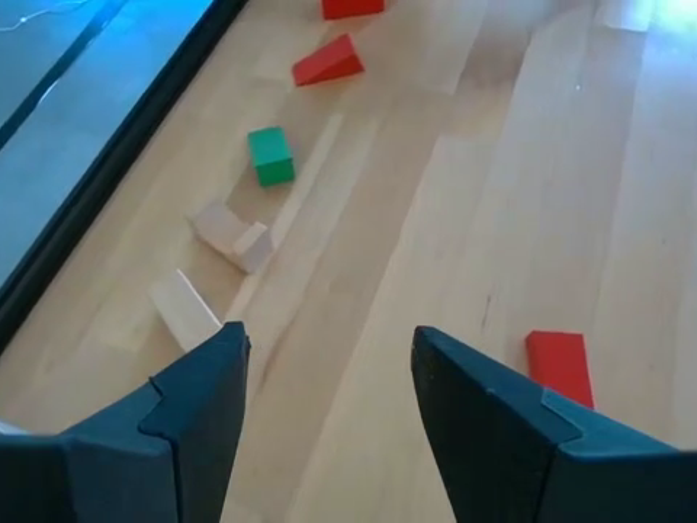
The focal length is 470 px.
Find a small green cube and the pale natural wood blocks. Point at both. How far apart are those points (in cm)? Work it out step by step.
Small green cube: pixel (270, 156), depth ≈ 38.4 cm
Pale natural wood blocks: pixel (230, 236), depth ≈ 36.4 cm
Difference in the image plane ≈ 7.3 cm
Depth difference = 38.4 - 36.4 = 2.0 cm
Straight-line distance = sqrt(difference in the image plane^2 + depth difference^2) = sqrt(7.3^2 + 2.0^2) = 7.6 cm
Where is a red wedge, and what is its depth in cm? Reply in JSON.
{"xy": [328, 63], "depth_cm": 44.1}
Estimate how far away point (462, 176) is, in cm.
37.8
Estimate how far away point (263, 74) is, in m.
0.464
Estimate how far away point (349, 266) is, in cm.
35.2
